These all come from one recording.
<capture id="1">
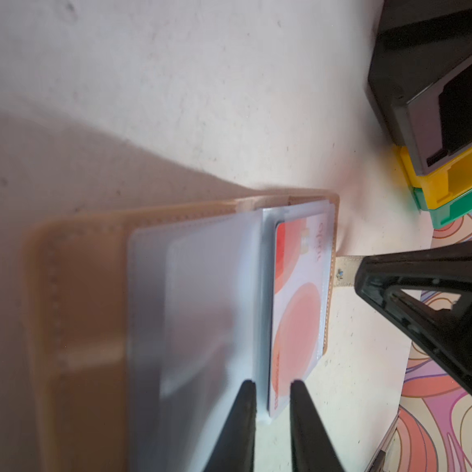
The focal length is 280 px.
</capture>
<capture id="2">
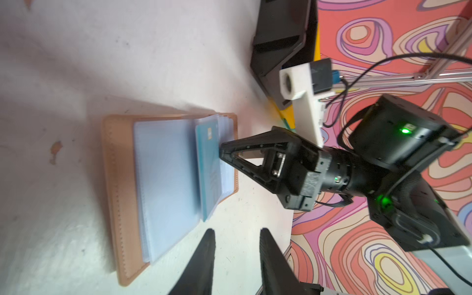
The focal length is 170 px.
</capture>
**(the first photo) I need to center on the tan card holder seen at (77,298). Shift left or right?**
left

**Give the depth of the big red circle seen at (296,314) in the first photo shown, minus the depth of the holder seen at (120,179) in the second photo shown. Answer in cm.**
4.5

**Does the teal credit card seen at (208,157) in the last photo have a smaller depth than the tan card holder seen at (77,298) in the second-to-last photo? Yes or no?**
No.

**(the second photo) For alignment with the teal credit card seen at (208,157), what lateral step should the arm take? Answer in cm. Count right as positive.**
-2.7

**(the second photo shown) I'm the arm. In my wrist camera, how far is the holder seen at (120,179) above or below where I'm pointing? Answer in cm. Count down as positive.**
-2.5

